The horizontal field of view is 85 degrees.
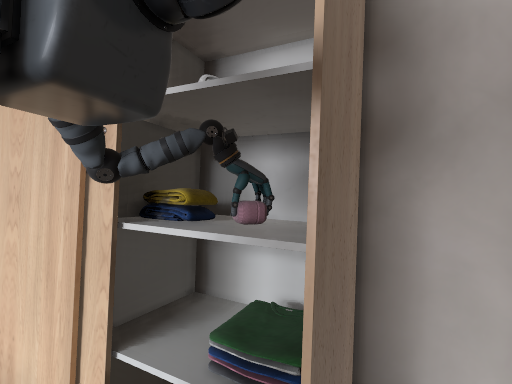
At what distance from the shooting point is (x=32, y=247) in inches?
37.09

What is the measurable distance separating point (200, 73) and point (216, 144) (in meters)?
0.855

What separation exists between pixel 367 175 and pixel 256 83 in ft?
1.955

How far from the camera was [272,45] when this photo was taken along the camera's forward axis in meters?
1.204

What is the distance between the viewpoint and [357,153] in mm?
991

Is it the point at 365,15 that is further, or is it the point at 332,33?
the point at 365,15

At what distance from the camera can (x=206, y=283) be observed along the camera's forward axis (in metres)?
1.334

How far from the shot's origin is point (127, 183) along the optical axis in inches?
39.53

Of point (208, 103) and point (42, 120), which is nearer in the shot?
point (208, 103)

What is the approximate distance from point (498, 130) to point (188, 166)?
45.70 inches

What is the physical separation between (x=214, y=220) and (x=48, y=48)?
0.806 m

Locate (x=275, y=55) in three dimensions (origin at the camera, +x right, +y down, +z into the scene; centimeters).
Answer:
(8.5, -59.4, 120.9)

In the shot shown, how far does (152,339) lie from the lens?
2.966 ft

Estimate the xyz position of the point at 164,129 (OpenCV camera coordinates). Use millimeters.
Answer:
(-381, -260, 1156)

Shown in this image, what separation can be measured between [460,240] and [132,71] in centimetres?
104.8

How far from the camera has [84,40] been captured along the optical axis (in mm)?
264

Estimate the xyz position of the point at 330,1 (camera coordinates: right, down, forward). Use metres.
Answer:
(0.147, -0.376, 0.548)

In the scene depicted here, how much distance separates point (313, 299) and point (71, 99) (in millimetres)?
469

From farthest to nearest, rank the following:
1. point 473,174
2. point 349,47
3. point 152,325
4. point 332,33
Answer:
point 152,325 → point 473,174 → point 349,47 → point 332,33

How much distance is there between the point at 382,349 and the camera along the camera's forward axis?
3.290 feet

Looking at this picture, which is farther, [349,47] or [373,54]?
[373,54]

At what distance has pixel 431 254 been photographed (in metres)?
0.945

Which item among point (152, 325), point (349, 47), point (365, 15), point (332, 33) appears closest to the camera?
point (332, 33)
